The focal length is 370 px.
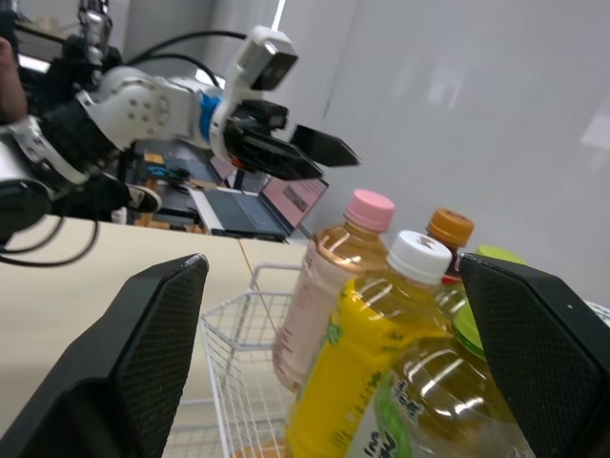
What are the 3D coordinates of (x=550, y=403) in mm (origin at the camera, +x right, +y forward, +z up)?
(45, 67, -32)

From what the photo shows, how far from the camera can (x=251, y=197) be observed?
1.336 meters

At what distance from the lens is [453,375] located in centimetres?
15.1

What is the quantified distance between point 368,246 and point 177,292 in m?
0.198

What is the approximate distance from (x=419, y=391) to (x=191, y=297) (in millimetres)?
113

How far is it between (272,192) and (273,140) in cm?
100.1

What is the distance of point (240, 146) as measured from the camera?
0.318m

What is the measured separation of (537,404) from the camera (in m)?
0.071

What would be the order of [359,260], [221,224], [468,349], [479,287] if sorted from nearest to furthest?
[479,287], [468,349], [359,260], [221,224]

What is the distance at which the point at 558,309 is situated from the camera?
0.068 m

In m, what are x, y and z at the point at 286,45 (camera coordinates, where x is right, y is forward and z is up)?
(-0.015, 0.301, 0.151)

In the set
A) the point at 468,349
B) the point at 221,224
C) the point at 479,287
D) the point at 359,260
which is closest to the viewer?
the point at 479,287

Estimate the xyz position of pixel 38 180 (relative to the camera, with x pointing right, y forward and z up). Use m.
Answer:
(-0.229, 0.317, 0.043)

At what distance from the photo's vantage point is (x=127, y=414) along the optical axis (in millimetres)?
60

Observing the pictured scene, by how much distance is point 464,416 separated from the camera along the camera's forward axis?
0.466 feet

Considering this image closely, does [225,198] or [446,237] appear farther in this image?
[225,198]

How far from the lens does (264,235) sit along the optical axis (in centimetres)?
111.2

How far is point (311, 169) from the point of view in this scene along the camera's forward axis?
0.951 ft

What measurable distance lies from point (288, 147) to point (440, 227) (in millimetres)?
131

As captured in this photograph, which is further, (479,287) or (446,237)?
(446,237)

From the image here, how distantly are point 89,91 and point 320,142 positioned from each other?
216 millimetres

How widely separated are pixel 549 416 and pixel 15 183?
0.372 meters

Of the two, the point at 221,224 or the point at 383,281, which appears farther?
the point at 221,224
